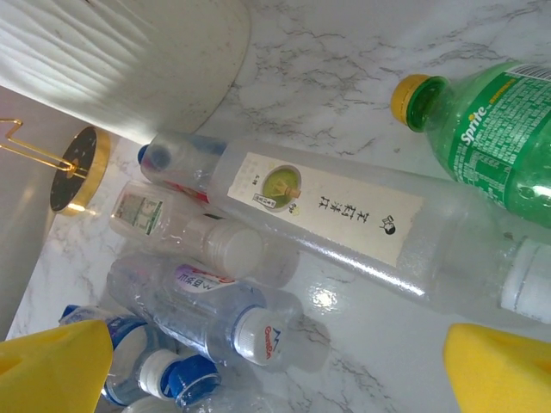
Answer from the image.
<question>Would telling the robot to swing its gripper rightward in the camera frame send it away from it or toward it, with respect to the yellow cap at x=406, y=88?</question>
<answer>toward it</answer>
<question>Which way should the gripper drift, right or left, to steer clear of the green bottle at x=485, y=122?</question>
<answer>left</answer>
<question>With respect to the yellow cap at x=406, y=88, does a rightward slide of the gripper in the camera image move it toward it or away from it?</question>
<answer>toward it</answer>
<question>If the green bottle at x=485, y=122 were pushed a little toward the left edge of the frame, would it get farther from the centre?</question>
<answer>no</answer>
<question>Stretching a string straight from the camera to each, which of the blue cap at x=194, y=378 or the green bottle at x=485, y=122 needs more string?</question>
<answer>the blue cap</answer>
